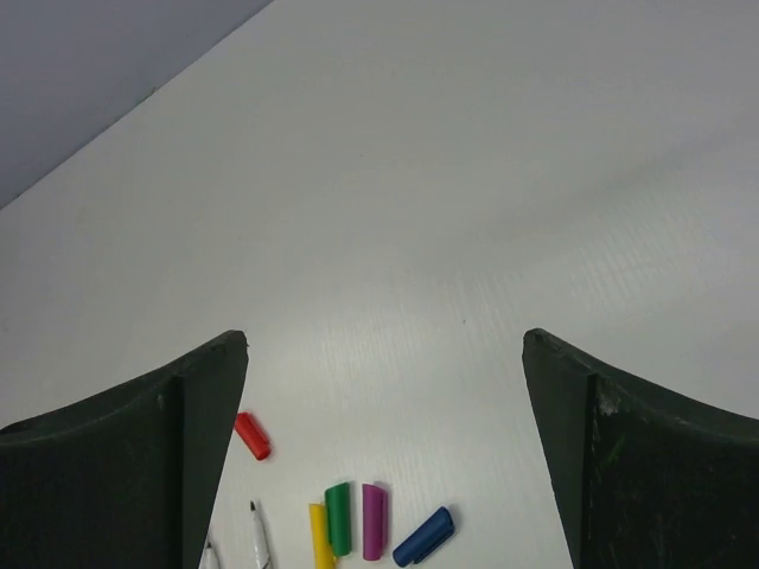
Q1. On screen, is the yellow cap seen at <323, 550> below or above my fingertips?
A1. Below.

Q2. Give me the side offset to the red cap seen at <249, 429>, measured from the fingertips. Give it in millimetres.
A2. Left: 100 millimetres.

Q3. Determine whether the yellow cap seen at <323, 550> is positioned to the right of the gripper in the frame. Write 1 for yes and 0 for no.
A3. 0

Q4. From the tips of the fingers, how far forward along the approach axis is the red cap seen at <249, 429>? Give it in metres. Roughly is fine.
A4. Roughly 0.05 metres.

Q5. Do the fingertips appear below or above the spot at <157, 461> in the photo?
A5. Above.

